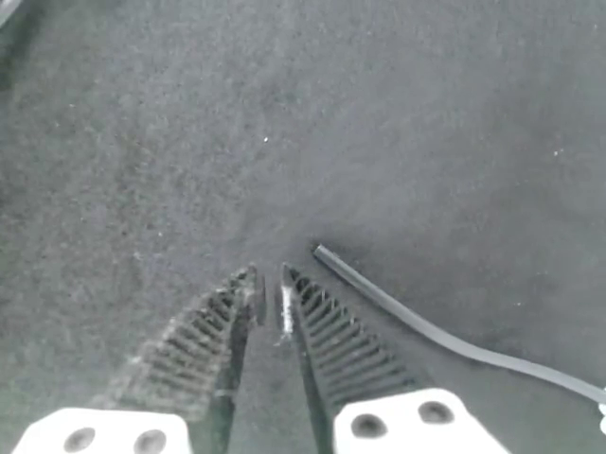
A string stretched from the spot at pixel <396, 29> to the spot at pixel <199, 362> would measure 4.7 inches.
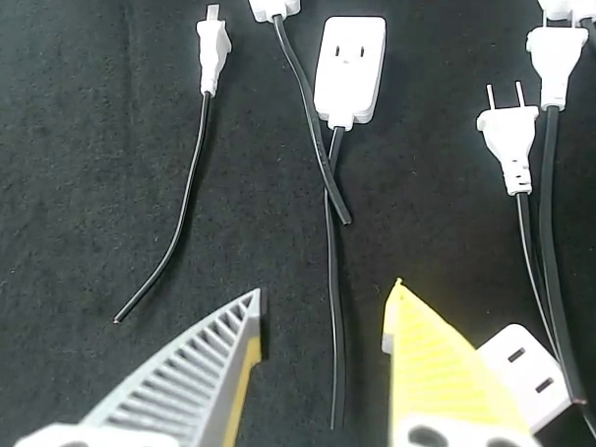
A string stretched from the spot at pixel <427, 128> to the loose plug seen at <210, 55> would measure 4.8 inches.
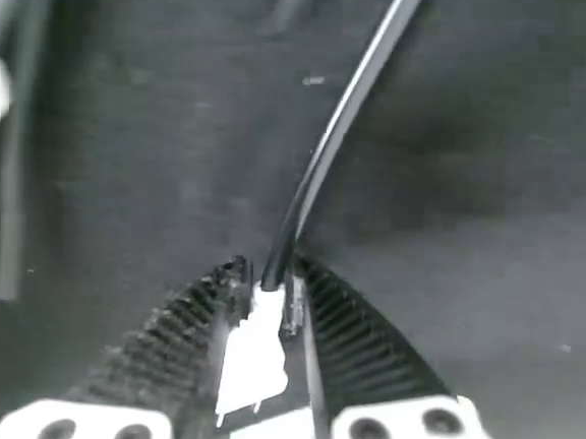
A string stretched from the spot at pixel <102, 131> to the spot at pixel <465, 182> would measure 3.5 inches.
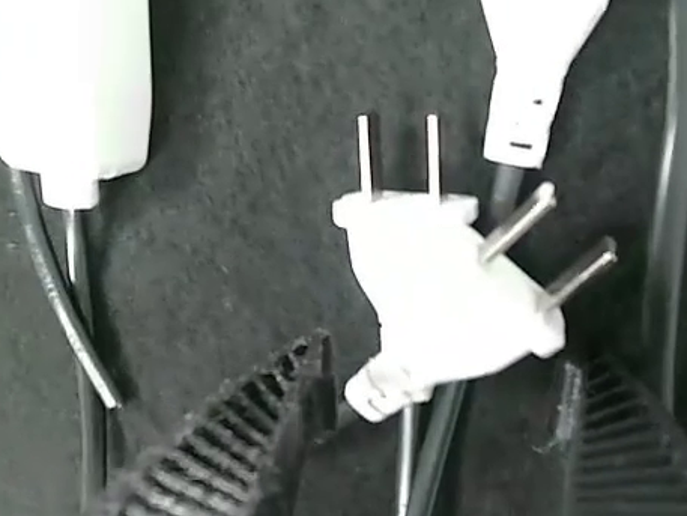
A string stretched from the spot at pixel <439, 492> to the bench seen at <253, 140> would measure 3.0 inches.
